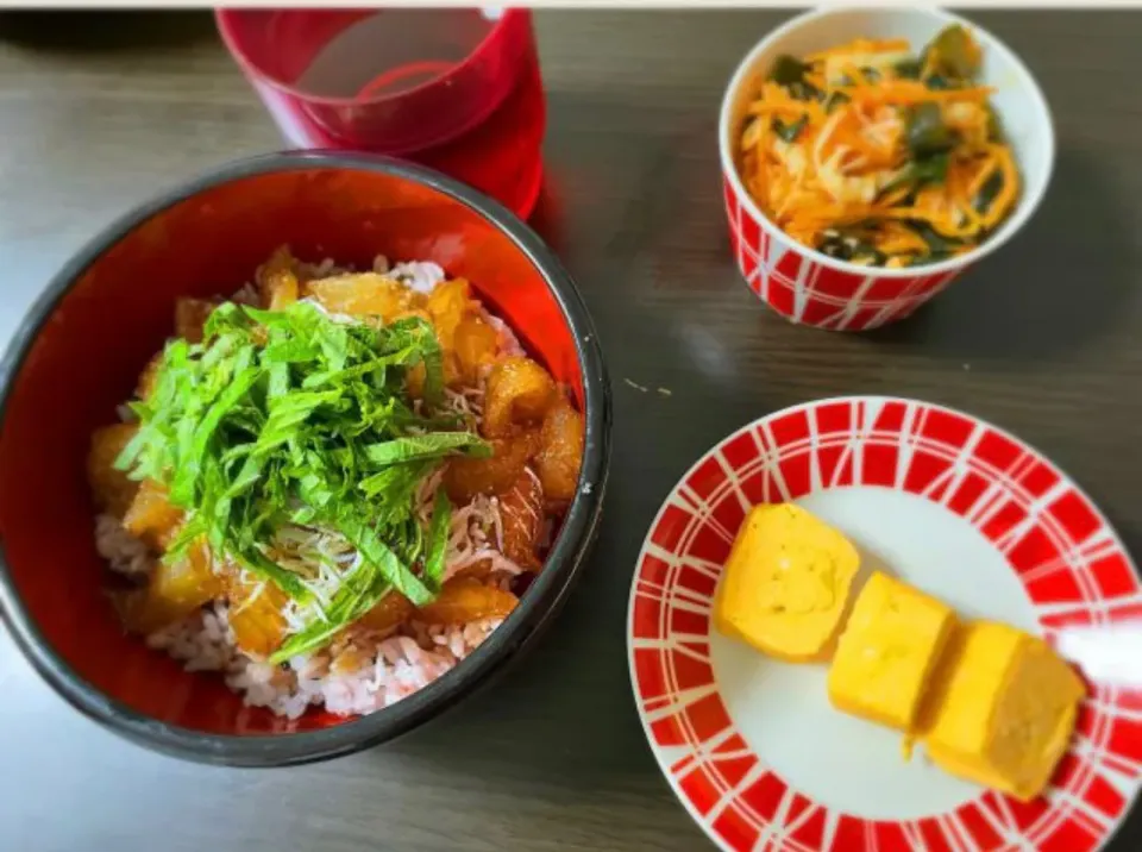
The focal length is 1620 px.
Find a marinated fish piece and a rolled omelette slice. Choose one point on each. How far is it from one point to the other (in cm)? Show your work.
Marinated fish piece: at (365, 295), depth: about 42.7 cm
Rolled omelette slice: at (1002, 709), depth: about 40.3 cm
Difference across the image: about 19.3 cm
Depth difference = 42.7 - 40.3 = 2.4 cm
Straight-line distance = sqrt(difference across the image^2 + depth difference^2) = sqrt(19.3^2 + 2.4^2) = 19.4 cm
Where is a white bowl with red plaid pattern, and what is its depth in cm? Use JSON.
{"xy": [842, 280], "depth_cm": 43.5}
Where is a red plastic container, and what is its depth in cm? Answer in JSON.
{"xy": [405, 87], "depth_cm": 46.7}
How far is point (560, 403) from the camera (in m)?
0.422
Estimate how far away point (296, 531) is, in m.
0.404
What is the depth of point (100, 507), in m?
0.436
